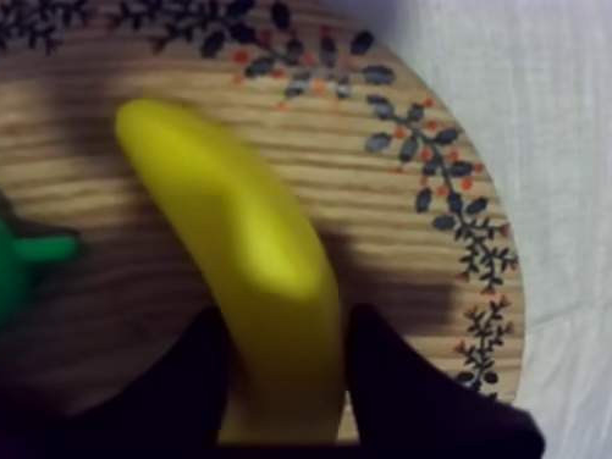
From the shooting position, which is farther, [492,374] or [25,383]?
[492,374]

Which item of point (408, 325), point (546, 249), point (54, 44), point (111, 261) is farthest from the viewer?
point (546, 249)

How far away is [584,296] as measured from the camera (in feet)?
0.647

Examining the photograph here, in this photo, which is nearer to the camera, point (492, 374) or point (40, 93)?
point (40, 93)

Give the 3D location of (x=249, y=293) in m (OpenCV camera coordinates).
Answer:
(-0.014, 0.016, 0.116)

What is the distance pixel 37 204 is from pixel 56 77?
0.038 m

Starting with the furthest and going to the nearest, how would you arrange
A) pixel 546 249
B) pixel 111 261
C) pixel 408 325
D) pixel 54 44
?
pixel 546 249 > pixel 408 325 > pixel 111 261 > pixel 54 44

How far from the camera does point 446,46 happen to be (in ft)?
0.487

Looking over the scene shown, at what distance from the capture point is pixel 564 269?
18.9 cm

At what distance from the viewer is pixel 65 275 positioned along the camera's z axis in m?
0.133

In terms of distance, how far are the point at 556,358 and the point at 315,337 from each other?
150 millimetres

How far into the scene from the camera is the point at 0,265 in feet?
0.346

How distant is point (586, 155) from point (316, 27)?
0.134 metres

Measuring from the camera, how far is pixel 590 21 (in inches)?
6.50

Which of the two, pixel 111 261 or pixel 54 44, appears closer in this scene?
pixel 54 44

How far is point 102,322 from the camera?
5.54 inches

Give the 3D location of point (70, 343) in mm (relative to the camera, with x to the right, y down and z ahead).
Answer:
(-78, 38, 141)

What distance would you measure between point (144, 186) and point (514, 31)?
143mm

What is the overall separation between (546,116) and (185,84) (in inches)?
5.40

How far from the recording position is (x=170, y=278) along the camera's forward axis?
0.463 ft

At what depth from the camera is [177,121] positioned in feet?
0.384

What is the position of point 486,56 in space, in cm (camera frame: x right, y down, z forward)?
(6.6, -6.2, 15.5)

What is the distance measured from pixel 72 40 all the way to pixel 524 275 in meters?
0.185
